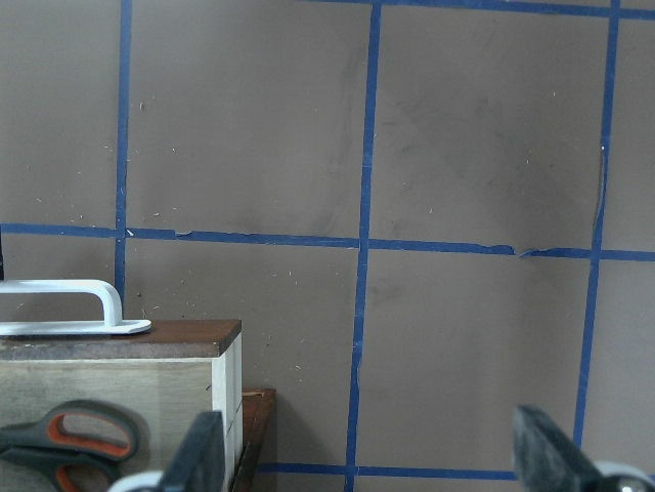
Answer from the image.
The up/down move of the end effector in its own frame that lines it up with the scissors at (44, 446) is 0.091 meters down.
The side-to-side move that centers the gripper on the scissors at (44, 446) is 0.204 meters left.
Depth-wise, along the approach, the scissors at (44, 446) lies in front of the fingers by 0.144 meters.
